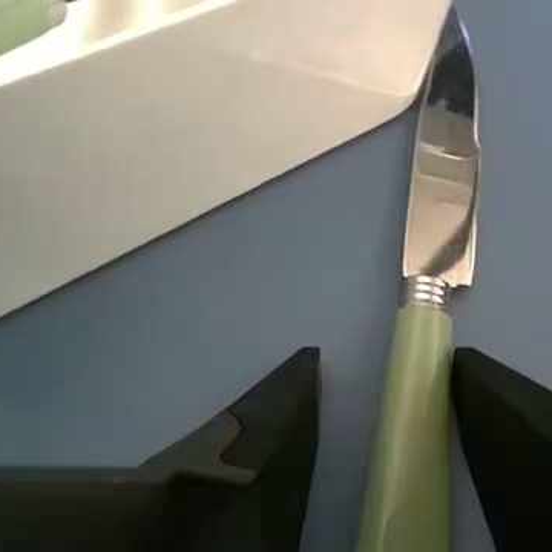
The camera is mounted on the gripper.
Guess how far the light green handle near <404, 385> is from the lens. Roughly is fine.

About 99 mm.

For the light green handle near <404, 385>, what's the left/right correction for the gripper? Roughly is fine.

Right by 3 mm.

